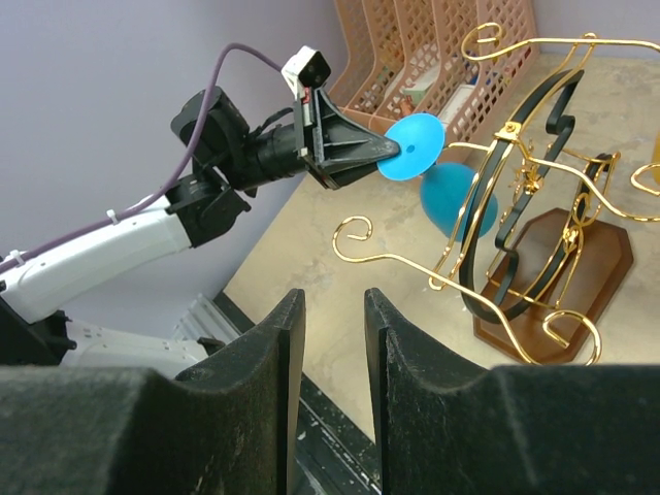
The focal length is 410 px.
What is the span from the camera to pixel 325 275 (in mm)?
752

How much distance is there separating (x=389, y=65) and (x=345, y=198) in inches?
11.62

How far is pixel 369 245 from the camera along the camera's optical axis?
0.729 metres

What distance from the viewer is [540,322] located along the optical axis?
1.675 ft

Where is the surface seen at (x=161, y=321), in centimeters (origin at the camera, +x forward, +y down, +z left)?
(87.4, 14.8, 38.1)

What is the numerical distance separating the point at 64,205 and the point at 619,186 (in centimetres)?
84.6

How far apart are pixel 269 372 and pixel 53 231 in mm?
753

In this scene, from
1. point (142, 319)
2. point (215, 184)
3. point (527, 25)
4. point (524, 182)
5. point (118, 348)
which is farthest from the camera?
point (142, 319)

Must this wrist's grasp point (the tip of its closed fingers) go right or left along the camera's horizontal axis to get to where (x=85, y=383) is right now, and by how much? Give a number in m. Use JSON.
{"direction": "left", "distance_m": 0.020}

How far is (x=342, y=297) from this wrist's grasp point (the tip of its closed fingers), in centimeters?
56.4

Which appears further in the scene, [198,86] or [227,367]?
[198,86]

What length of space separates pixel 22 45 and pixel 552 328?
80.0cm

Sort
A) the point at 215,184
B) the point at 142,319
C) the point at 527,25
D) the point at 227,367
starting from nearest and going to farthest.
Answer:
1. the point at 227,367
2. the point at 215,184
3. the point at 527,25
4. the point at 142,319

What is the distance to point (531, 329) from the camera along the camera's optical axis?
513mm

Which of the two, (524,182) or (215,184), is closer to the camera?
(524,182)

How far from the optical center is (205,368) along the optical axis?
0.078 m

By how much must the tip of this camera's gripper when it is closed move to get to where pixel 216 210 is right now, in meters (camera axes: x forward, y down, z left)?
(0.296, -0.062, 0.132)

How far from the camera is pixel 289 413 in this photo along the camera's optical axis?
0.316 ft

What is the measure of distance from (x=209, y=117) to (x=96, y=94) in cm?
36.4

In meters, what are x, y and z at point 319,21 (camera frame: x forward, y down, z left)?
(0.829, -0.478, 0.037)

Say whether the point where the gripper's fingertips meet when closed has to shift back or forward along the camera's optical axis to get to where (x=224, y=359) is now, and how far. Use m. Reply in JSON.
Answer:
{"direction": "back", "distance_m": 0.065}

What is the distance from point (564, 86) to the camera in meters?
0.361

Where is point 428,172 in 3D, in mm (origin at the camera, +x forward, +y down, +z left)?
(450, -89, -102)

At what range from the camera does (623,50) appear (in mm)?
625

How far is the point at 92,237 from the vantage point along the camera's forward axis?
1.388 ft

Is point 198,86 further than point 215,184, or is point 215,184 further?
point 198,86

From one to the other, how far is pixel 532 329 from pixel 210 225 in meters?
0.416
